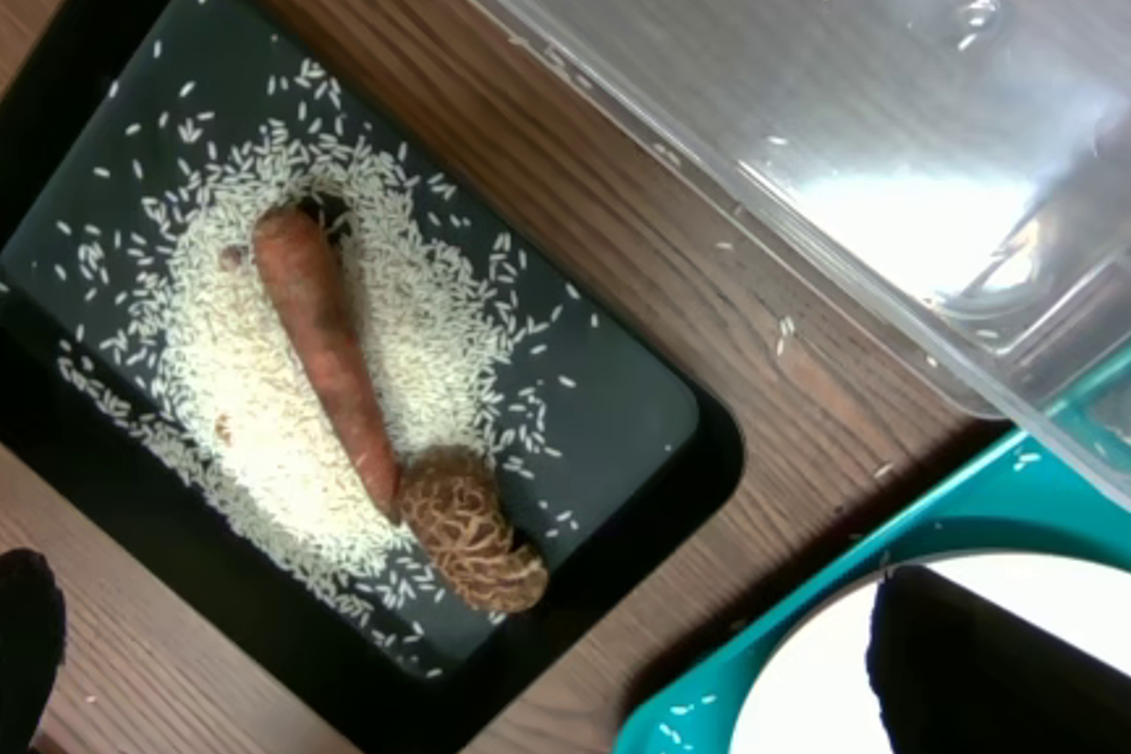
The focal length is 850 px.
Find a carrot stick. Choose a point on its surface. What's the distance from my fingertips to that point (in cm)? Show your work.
Where the fingertips would meet: pixel (459, 600), depth ≈ 9.5 cm
Carrot stick: pixel (294, 257), depth ≈ 29.4 cm
Ahead = object depth − fingertip depth = 29.4 − 9.5 = 19.9 cm
Right of the fingertips ≈ -5.9 cm
Down from the fingertips ≈ -4.8 cm
Straight-line distance = √(ahead² + right² + down²) = √(19.9² + (-5.9)² + (-4.8)²) = 21.3 cm
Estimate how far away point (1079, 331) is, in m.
0.281
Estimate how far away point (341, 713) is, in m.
0.324
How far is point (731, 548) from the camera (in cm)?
32.0
